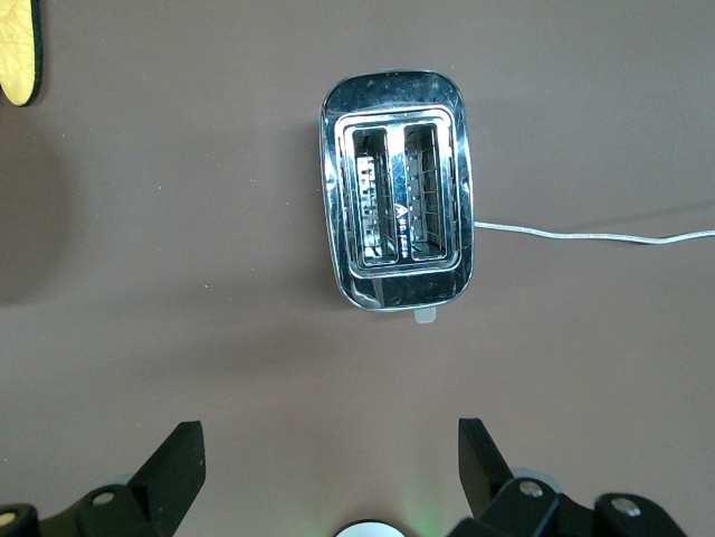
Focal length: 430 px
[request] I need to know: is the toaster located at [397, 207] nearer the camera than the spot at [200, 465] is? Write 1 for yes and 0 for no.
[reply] 0
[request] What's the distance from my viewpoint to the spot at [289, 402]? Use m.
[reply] 0.67 m
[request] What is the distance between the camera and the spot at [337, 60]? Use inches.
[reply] 23 in
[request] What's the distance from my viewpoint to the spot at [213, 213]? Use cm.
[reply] 62 cm
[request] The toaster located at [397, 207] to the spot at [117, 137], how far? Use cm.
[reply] 42 cm
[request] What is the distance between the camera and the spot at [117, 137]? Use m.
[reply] 0.60 m
